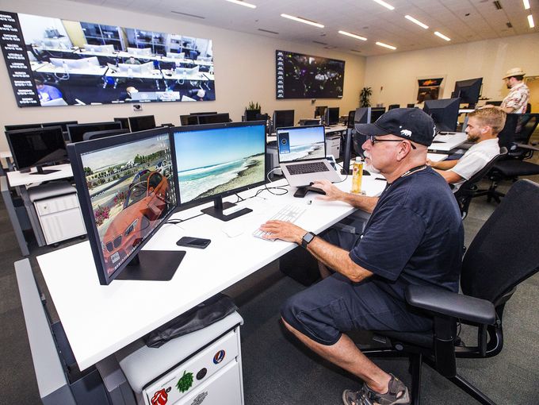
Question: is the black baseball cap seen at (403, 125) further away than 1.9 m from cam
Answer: no

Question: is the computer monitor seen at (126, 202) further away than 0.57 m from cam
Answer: yes

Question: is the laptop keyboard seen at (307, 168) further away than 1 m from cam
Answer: yes

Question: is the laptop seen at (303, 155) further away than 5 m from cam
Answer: no

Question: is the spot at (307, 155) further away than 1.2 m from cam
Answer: yes

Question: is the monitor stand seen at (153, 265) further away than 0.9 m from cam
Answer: yes

